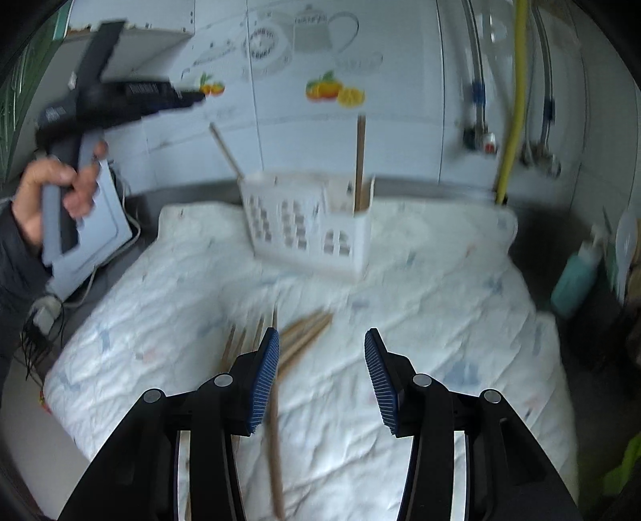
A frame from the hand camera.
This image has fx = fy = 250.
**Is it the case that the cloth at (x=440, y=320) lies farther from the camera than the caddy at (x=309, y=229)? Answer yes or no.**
no

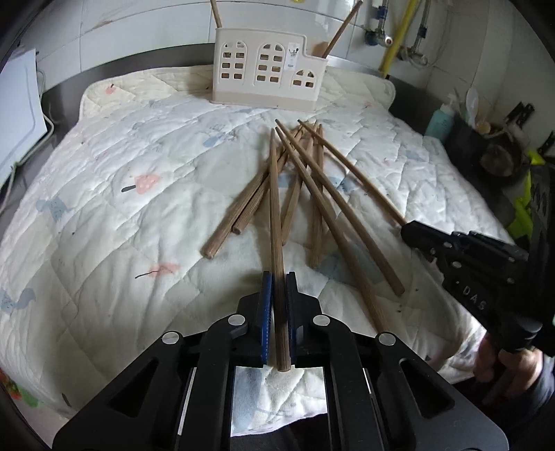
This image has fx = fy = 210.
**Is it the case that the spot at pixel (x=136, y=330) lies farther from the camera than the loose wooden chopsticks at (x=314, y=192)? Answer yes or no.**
no

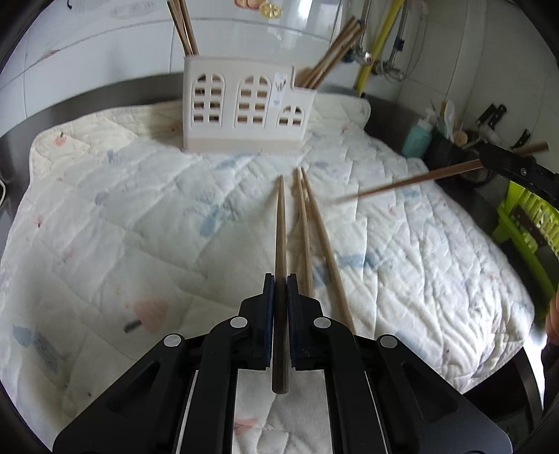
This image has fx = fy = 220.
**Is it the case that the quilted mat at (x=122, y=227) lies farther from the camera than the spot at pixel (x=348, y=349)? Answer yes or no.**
yes

